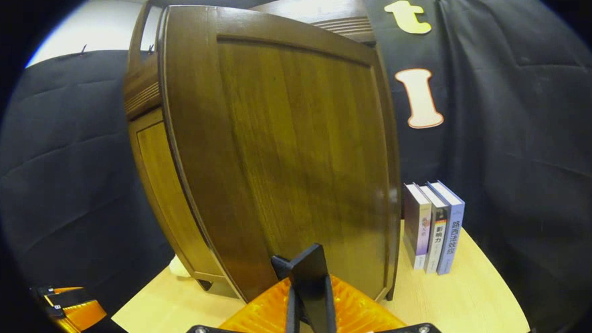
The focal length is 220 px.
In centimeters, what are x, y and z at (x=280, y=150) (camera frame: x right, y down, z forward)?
(-1.1, -1.4, 15.6)

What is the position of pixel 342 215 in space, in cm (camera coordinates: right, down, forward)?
(5.0, 5.9, 21.8)

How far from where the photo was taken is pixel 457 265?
42.1 centimetres

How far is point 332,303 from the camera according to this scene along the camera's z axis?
96 mm

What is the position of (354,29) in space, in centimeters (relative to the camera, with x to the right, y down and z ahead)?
(8.6, -25.2, 26.5)

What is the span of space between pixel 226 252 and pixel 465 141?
43.33 inches

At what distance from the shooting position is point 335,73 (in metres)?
0.203

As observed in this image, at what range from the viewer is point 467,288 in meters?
0.319

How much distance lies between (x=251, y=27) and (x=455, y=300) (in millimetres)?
655

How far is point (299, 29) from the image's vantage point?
6.26 inches

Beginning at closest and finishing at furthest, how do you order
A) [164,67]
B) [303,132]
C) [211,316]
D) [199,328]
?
[199,328] → [164,67] → [303,132] → [211,316]

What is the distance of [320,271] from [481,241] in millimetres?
1069

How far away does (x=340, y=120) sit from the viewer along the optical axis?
211 mm

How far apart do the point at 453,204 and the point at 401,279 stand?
11.06 inches

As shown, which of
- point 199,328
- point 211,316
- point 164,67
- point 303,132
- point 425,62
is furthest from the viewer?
point 425,62

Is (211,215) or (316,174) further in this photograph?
(316,174)

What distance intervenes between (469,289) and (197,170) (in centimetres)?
62.8

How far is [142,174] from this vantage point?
1.489 feet

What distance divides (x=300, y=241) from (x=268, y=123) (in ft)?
0.362

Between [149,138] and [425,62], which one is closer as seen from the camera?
[149,138]

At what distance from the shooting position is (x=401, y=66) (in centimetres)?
83.3

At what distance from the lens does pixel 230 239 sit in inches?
4.75
